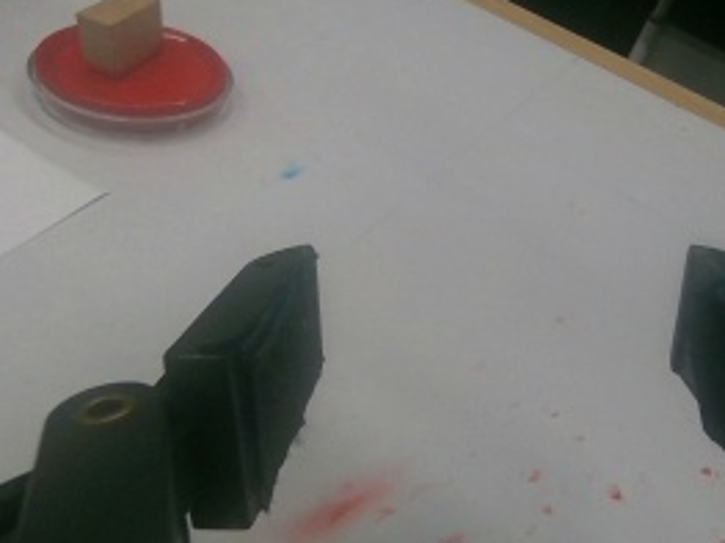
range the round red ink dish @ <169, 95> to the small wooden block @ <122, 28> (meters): 0.03
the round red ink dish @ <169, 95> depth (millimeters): 253
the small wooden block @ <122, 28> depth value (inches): 9
